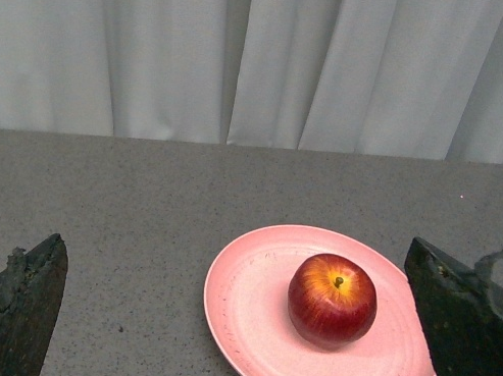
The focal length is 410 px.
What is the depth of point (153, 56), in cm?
64.6
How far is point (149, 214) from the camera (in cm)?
55.0
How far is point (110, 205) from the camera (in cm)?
56.2
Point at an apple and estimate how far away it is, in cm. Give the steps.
Location: (333, 297)
Edge pixels: (311, 342), (351, 261)
Size in pixels = sqrt((351 - 311)^2 + (342 - 261)^2) = 90 px
Actual size: about 8.4 cm
Depth = focal length * actual size / size in pixels = 410 * 8.4 / 90 = 38.3 cm
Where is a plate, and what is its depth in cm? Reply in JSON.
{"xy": [383, 373], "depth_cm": 36.9}
